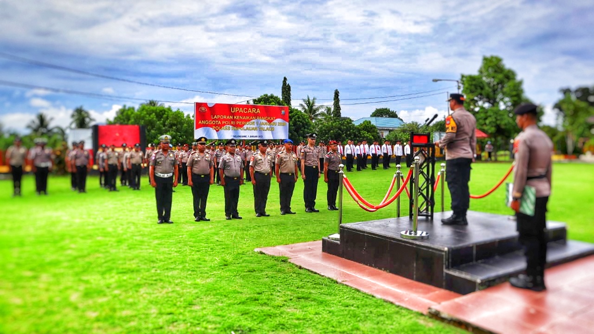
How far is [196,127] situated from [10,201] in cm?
222

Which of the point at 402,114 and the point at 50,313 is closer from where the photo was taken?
the point at 50,313

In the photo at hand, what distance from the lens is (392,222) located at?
20.4ft

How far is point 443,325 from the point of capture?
3602mm

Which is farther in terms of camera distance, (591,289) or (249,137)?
(249,137)

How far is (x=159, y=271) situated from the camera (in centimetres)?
369

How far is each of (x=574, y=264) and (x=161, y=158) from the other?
3.38 metres

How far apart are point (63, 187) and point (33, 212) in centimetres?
30

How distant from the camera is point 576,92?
2895mm

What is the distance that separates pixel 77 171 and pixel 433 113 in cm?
397

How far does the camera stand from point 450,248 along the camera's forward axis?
14.4 feet

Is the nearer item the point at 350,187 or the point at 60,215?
the point at 60,215

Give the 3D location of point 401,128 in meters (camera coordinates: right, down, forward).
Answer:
(1.42, -0.52, 5.82)

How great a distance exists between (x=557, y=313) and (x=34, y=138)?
3.57 metres

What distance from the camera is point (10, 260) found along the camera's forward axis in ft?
7.34

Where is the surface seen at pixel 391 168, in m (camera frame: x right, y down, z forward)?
(1.41, 0.02, 6.38)

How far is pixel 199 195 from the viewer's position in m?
4.64

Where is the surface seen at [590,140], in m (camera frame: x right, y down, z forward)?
(1.96, -0.18, 2.85)

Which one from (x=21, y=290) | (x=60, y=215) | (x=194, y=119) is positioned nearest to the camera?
(x=21, y=290)

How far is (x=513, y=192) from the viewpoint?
327 cm

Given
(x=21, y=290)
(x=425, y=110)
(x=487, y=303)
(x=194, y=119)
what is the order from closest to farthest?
1. (x=21, y=290)
2. (x=487, y=303)
3. (x=194, y=119)
4. (x=425, y=110)

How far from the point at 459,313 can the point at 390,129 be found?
9.58ft

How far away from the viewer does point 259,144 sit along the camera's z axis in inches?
266
